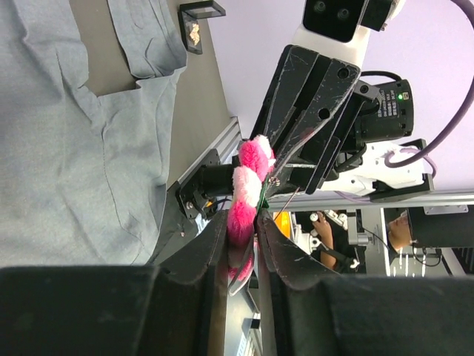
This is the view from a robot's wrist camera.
* **left/right shift for the brooch @ (249, 185) (centimetres):** right: 0.3
* **the garment @ (59, 133) side relative to gripper (left/right):** left
* **distance camera to the garment @ (59, 133) (centimetres):** 26.5
